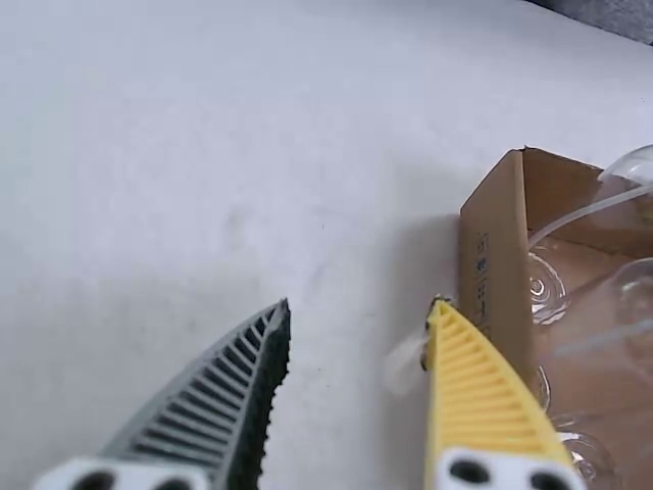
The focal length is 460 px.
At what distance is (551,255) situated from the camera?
0.800 ft

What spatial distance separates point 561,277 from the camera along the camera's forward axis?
0.24m

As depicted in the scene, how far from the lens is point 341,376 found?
7.60 inches

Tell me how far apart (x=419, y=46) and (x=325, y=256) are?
7.02 inches

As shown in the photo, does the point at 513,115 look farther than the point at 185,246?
Yes

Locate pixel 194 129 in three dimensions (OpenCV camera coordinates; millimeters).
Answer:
(-71, -63, 245)

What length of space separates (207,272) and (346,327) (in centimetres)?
6.7

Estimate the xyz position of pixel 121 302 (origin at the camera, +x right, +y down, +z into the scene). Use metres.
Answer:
(-0.087, 0.023, 0.194)

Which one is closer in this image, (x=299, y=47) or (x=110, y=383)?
(x=110, y=383)

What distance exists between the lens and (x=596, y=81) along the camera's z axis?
0.32 metres

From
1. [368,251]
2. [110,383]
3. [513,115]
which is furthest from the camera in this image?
[513,115]

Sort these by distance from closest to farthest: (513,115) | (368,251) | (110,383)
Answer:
(110,383)
(368,251)
(513,115)

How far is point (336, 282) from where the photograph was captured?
214 millimetres

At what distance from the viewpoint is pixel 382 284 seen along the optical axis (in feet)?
0.72

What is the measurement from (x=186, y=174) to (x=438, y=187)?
13.3 cm

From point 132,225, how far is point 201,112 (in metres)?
0.08

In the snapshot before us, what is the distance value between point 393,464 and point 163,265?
0.415 ft

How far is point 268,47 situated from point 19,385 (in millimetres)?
224

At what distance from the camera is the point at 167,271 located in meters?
0.20

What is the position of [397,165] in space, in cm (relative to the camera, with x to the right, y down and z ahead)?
(3.9, -4.5, 25.5)

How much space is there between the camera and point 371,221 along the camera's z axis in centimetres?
23.5

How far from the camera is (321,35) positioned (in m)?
0.30

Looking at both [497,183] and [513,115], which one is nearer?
[497,183]
